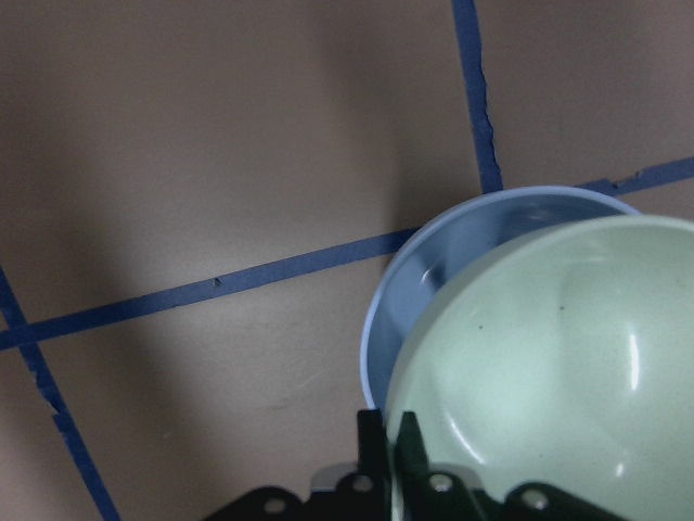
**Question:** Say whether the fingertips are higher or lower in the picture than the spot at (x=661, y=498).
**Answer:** higher

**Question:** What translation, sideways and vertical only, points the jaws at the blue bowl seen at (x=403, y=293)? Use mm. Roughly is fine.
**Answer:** right by 15 millimetres, up by 32 millimetres

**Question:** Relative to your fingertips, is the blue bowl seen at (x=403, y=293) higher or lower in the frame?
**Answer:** higher

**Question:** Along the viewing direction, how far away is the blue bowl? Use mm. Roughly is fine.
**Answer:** around 247 millimetres

